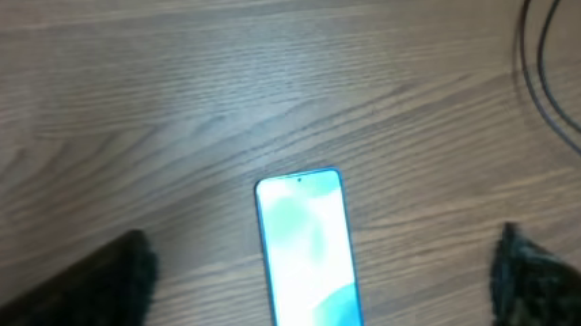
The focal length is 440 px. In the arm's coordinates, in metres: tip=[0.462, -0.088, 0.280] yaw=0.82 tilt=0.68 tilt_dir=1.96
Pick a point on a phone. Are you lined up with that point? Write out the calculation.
Phone: pixel (299, 198)
Spot straight below the gripper: (214, 186)
Offset right in the image ≈ 0.070 m
Offset up in the image ≈ -0.010 m
Image right, in the arm's axes = (cos(yaw), sin(yaw)) = (cos(0.82), sin(0.82)) = (0.682, 0.731)
Image up, in the arm's axes = (-sin(yaw), cos(yaw)) = (-0.731, 0.682)
Move = offset right × image right + offset up × image up = 0.070 × (0.682, 0.731) + (-0.010) × (-0.731, 0.682) = (0.055, 0.044) m
Target = tip + move = (0.462, -0.088) + (0.055, 0.044) = (0.517, -0.044) m
Length of the move = √(0.055² + 0.044²) = 0.070 m
Lined up (within 0.02 m)? 0.070 ≥ 0.02, so no
